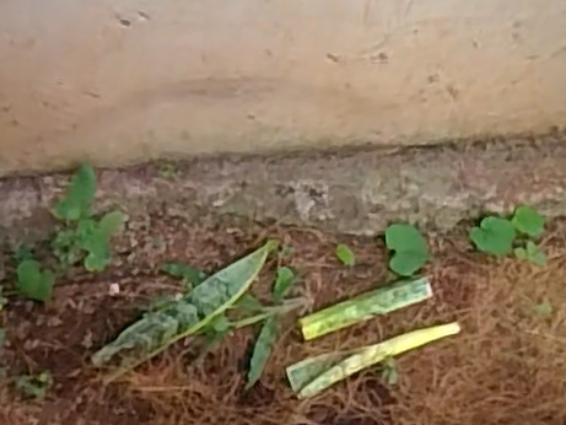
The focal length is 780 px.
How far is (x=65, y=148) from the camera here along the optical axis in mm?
620

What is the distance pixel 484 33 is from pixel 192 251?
28.8cm

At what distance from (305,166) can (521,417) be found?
0.249 metres

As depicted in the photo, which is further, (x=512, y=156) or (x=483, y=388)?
(x=512, y=156)

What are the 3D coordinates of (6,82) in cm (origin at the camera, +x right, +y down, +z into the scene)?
(-20.0, -9.4, 55.9)

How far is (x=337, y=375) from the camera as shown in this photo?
57.9cm

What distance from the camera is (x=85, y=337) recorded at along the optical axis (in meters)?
0.621

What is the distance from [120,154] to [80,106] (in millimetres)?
59

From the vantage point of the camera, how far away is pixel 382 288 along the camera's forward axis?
61.4cm

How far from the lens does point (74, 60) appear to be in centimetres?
54.6

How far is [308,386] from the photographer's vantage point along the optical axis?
1.902 feet

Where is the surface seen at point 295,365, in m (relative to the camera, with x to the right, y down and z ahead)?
(0.009, 0.114, 0.585)

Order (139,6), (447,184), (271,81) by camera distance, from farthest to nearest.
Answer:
(447,184) > (271,81) > (139,6)

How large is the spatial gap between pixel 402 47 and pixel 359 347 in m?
0.223

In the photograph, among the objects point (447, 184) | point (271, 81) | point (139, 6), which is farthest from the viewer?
point (447, 184)

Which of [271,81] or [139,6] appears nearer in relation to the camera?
[139,6]

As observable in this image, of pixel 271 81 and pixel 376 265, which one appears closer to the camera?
pixel 271 81

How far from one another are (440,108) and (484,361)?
0.194 metres

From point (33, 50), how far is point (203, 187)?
0.569ft

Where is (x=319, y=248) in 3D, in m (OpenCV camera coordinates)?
(0.030, 0.029, 0.635)

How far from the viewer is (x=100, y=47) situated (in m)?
0.537

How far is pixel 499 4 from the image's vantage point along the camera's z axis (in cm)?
52.4

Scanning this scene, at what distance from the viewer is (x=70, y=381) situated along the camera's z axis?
0.602m
